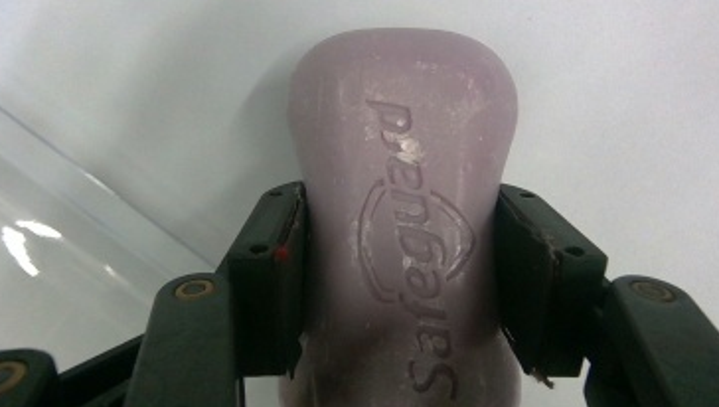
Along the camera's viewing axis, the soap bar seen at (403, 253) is 0.08 m out.
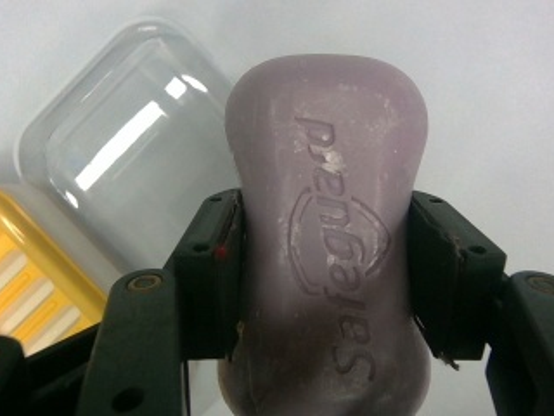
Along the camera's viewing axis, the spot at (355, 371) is 0.08 m out.
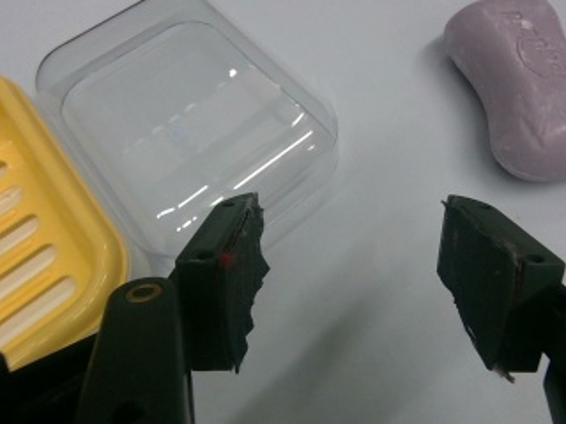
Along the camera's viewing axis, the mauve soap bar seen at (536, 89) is 0.14 m out.
